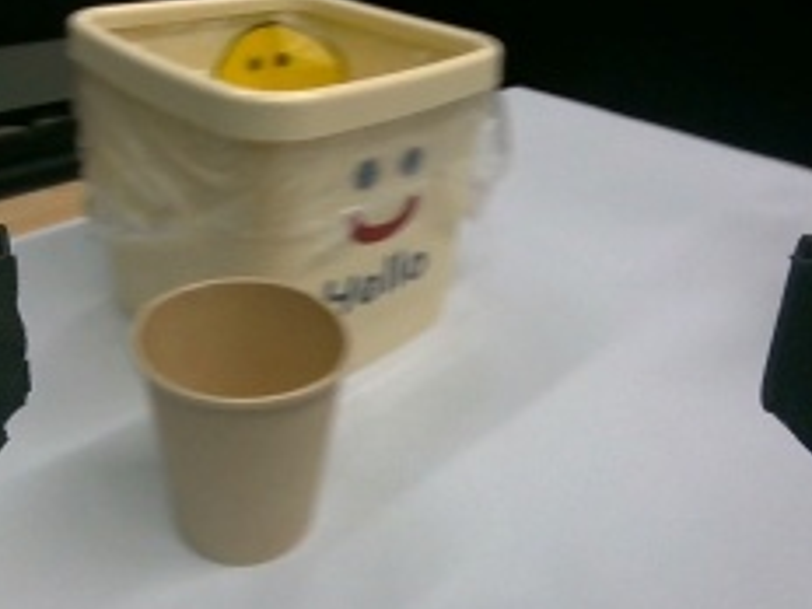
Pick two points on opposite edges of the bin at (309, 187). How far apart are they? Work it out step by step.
Real size ≈ 19.6 cm
Edge pixels: (73, 114), (467, 211)
Apparent size = √((467 − 73)² + (211 − 114)²) = 406 px
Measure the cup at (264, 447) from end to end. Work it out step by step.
Real size ≈ 9.9 cm
Edge pixels: (225, 280), (289, 549)
Apparent size = √((289 − 225)² + (549 − 280)²) = 277 px
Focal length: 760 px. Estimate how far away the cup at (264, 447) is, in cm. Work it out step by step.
Distance from the camera = focal length × real size / apparent size = 760 × 9.9 / 277 = 27.2 cm
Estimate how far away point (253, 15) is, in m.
0.431
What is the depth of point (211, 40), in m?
0.418
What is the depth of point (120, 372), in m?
0.363
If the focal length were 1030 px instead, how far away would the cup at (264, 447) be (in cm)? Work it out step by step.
Distance from the camera = focal length × real size / apparent size = 1030 × 9.9 / 277 = 36.8 cm
